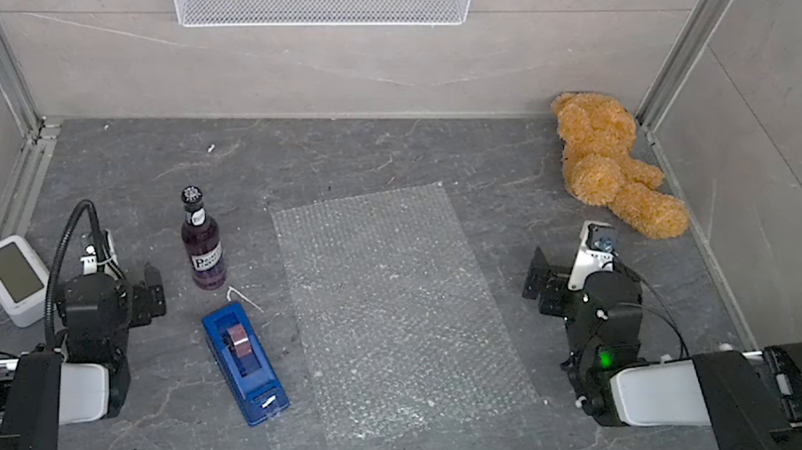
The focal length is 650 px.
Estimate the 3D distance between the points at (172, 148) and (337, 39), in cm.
36.2
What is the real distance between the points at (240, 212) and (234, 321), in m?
0.247
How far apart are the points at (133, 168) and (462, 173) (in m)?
0.589
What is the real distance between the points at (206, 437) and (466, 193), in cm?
58.4
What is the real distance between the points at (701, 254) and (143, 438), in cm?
94.5
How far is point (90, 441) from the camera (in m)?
0.860
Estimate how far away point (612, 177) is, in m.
0.950
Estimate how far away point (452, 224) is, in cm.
108.0
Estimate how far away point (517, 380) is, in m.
0.902
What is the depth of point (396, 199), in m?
1.116
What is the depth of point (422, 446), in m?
0.853
